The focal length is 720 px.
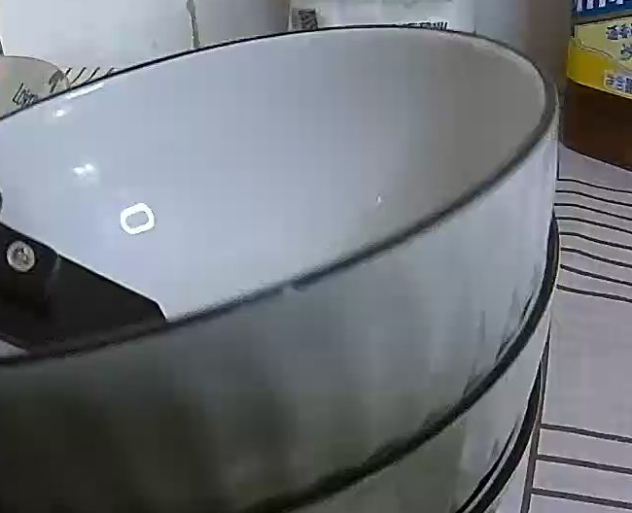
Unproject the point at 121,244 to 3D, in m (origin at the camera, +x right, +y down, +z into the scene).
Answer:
(-0.042, -0.003, 0.151)

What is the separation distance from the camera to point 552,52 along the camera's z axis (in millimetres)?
356

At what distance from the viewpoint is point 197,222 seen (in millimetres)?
155

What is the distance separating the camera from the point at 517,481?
0.556 feet

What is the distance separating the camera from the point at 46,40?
0.44m

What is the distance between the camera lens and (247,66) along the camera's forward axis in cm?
14.5

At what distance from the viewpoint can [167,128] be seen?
0.15 meters

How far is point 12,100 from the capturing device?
30.5cm

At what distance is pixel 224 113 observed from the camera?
0.490 feet

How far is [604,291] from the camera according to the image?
230 millimetres
